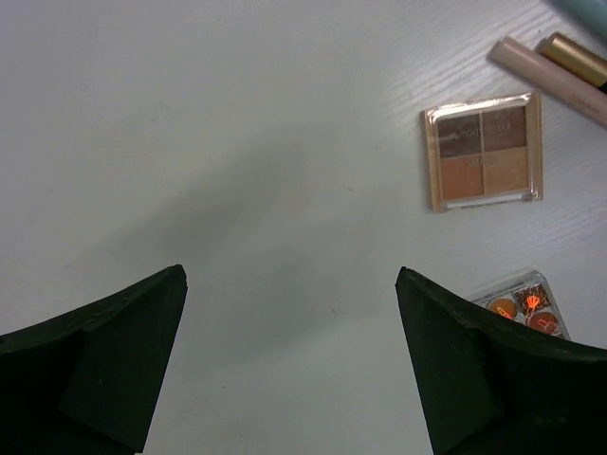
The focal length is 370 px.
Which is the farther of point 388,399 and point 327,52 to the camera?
point 388,399

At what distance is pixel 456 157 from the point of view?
9.35 inches

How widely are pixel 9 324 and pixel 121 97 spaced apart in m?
0.23

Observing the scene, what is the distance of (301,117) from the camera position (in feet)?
0.82

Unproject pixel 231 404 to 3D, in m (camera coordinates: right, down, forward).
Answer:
(-0.064, 0.151, 0.317)

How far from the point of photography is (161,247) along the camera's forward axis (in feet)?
0.94

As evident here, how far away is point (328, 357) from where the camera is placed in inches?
11.51

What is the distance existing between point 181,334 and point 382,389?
0.554 ft

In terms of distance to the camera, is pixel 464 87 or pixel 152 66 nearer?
pixel 464 87

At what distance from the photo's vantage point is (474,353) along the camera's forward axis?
8.1 cm

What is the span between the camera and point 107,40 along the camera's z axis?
25.3cm

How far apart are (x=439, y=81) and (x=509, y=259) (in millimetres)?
129

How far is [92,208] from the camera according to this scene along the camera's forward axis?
287 millimetres

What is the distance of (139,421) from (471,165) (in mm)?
224

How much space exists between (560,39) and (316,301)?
0.738ft

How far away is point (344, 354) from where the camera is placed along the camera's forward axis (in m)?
0.29

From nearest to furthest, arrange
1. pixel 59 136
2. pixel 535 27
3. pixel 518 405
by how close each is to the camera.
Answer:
pixel 518 405 → pixel 535 27 → pixel 59 136

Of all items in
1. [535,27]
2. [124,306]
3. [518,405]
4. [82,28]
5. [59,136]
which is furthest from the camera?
[59,136]

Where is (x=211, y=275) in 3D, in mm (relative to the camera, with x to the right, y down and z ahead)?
(-74, 37, 288)

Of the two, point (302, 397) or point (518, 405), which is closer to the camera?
point (518, 405)

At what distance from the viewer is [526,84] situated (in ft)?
0.74

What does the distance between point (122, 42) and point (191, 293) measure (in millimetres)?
187

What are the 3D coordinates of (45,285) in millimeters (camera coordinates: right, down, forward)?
(-222, 49, 312)
